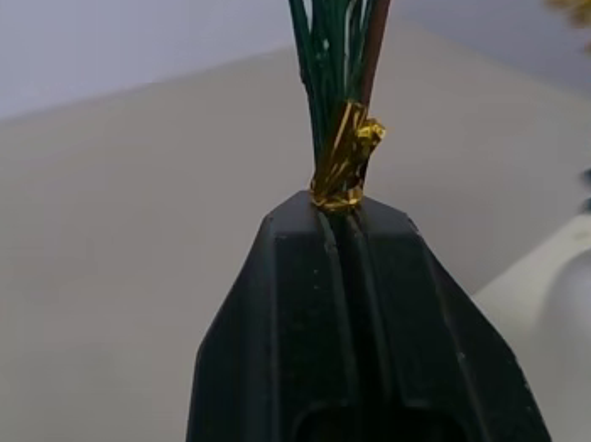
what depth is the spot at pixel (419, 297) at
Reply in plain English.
Depth: 0.071 m.
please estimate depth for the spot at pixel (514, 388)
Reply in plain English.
Looks like 0.067 m.
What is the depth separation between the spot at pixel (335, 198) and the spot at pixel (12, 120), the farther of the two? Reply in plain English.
0.475 m, approximately.
